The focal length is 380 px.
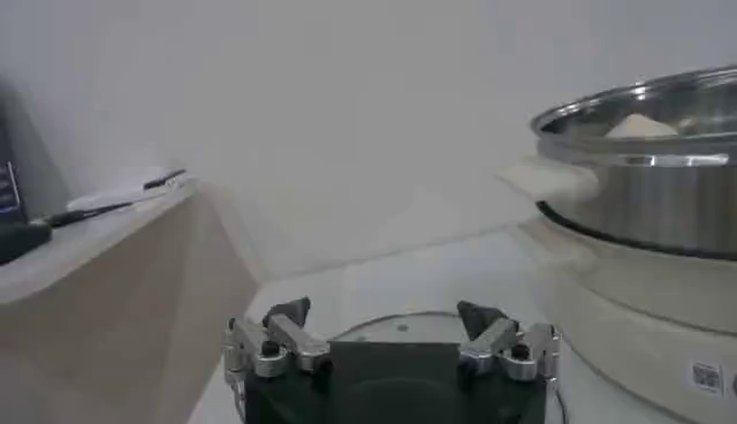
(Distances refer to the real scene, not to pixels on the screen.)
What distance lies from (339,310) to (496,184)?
0.332 m

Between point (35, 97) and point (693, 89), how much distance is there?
0.909 metres

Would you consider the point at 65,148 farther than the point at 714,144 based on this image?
Yes

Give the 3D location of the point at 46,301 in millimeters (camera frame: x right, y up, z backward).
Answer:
(-633, -176, -747)

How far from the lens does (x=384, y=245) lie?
68.5 centimetres

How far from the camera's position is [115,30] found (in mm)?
575

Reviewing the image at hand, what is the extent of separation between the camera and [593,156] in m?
0.258

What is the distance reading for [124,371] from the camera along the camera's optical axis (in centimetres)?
80.5

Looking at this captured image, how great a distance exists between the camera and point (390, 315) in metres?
0.503

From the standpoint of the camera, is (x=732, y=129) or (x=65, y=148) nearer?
(x=732, y=129)

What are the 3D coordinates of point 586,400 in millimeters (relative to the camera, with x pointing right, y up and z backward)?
(187, -159, -320)

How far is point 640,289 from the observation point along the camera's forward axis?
10.52 inches

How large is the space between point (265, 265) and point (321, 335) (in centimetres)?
24.7

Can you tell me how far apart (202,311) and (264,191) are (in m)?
0.289

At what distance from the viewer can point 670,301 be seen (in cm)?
25.3

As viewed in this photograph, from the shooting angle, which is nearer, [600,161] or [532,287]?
[600,161]

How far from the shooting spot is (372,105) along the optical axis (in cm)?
60.1
